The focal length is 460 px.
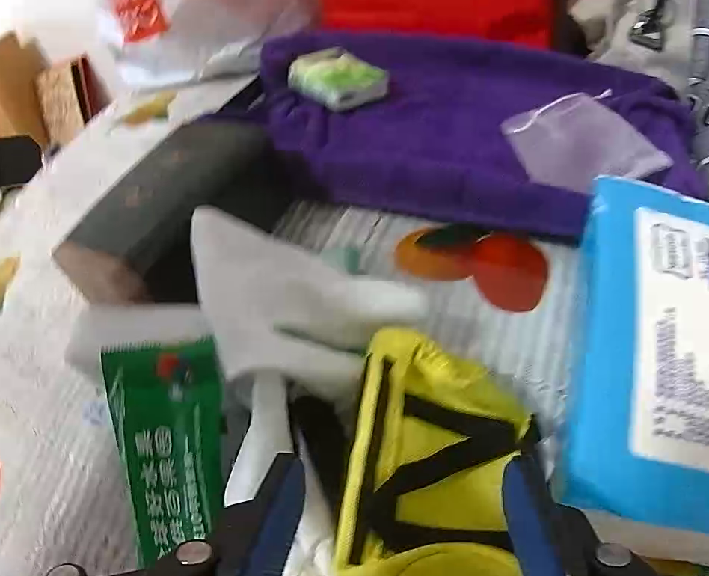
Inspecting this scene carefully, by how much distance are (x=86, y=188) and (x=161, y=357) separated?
292 mm

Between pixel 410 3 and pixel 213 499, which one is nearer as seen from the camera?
pixel 213 499

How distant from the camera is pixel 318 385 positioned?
0.560 ft

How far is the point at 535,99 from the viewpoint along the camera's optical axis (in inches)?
13.27

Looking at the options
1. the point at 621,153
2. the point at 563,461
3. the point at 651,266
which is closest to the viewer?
the point at 563,461

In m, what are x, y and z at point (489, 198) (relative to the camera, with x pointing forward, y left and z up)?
(0.235, -0.070, 0.049)

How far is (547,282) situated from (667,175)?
0.110m

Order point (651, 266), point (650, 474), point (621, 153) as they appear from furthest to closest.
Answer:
point (621, 153) > point (651, 266) > point (650, 474)

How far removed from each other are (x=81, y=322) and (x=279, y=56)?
0.302m

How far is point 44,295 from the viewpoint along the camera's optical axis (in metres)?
0.288

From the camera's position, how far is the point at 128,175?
24.3 centimetres

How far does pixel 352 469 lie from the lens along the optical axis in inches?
5.61

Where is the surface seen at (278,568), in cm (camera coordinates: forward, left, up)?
(8.1, 1.7, -5.6)

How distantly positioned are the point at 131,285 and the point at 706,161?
0.343 m

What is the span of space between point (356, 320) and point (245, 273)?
4.9 cm

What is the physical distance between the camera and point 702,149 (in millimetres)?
240

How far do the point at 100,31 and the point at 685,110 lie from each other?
60.5cm

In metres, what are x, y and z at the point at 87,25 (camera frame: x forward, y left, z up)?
(0.632, 0.489, 0.488)

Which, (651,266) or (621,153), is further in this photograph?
(621,153)

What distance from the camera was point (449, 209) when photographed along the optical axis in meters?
0.248

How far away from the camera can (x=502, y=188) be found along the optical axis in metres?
0.229

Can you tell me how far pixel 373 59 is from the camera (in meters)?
0.396
